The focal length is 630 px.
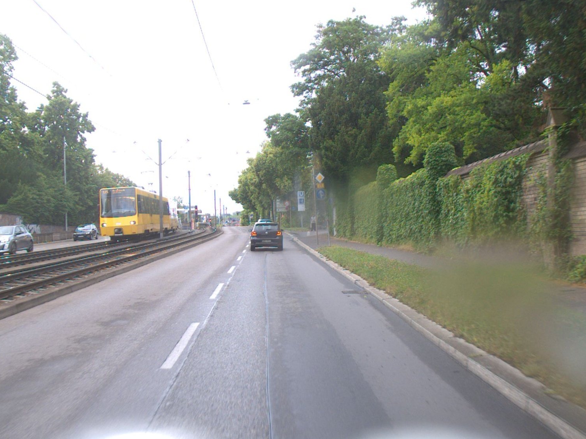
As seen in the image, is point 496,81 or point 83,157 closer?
point 496,81

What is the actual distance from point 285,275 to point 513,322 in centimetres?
1090

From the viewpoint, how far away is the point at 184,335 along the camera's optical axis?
28.6 ft

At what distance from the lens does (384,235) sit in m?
29.5

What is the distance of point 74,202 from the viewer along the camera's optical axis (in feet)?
227

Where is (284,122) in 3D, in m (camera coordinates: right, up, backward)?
(-0.67, 7.76, -53.03)

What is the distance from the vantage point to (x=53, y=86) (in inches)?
2907

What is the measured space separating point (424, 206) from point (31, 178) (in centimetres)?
4769

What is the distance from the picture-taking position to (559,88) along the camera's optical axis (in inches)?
443

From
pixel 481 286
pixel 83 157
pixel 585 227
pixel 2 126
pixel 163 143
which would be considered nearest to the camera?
pixel 481 286

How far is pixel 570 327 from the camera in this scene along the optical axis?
281 inches

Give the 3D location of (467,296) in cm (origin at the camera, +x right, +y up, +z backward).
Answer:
(280, -118, -1018)

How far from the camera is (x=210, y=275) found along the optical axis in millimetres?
18253

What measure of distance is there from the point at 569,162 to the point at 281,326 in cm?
730

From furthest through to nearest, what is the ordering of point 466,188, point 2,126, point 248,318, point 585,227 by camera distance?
point 2,126, point 466,188, point 585,227, point 248,318

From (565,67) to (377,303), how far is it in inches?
194

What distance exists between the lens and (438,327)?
8.59 m

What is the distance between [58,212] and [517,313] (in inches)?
2479

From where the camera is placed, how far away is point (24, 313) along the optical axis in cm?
1066

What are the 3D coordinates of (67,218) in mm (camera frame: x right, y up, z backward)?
(-24716, 53, -69140)

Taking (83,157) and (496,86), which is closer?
(496,86)

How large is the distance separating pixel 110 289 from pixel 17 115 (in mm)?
56117
